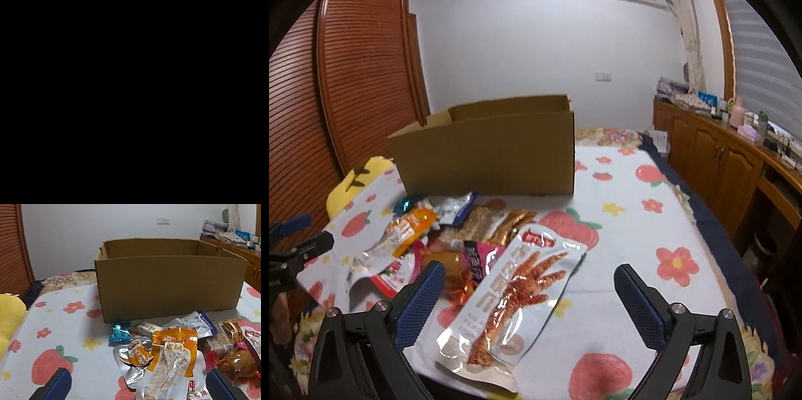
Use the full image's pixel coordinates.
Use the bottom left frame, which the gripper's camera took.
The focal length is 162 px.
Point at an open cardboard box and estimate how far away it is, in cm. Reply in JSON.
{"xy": [170, 279], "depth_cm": 26.9}
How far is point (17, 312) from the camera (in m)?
0.508
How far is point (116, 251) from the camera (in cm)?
43.4
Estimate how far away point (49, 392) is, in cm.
7.4
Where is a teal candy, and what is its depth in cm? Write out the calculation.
Pixel: (120, 332)
Opposite edges: (110, 334), (130, 332)
Apparent span = sqrt((130 - 110)^2 + (334 - 332)^2) = 20 px
Actual span ≈ 3.2 cm
Distance = focal length * actual span / apparent span = 162 * 3.2 / 20 = 25.9 cm
